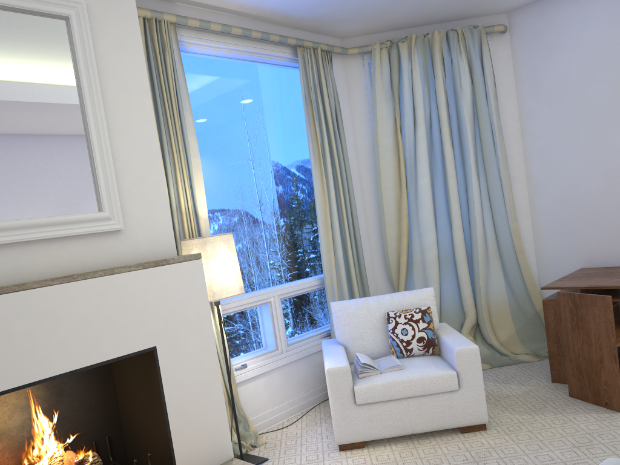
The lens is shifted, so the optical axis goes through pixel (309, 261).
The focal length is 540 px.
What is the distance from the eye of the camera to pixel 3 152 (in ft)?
6.41

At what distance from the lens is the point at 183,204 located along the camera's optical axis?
2.84m

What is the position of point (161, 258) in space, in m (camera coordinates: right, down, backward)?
(-0.66, -0.01, -2.39)

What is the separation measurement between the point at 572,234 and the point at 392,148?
4.68ft

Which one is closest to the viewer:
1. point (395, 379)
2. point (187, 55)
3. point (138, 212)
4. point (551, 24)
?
point (138, 212)

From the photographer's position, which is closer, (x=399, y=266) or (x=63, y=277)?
(x=63, y=277)

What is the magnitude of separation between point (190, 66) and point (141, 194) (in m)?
1.13

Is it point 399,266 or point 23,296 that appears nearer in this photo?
point 23,296

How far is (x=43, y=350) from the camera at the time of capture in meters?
1.93

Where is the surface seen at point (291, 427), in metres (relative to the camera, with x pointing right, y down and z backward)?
(-0.11, 1.00, -3.22)

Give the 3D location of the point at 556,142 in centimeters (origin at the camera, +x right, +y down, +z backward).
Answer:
(175, -84, -381)

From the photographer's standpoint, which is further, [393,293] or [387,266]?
[387,266]

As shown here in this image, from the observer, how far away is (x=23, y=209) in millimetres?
1991

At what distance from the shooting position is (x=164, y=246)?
7.89ft

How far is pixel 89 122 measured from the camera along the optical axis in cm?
216

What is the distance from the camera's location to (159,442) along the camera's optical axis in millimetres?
2344

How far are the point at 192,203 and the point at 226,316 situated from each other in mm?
686

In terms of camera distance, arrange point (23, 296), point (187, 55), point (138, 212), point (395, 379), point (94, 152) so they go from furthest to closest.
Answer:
point (187, 55), point (395, 379), point (138, 212), point (94, 152), point (23, 296)

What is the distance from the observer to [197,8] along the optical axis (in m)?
3.06

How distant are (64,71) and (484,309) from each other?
3086 mm

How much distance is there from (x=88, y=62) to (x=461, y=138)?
8.60ft

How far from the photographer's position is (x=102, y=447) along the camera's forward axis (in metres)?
2.52

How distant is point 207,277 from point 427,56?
2.42 meters
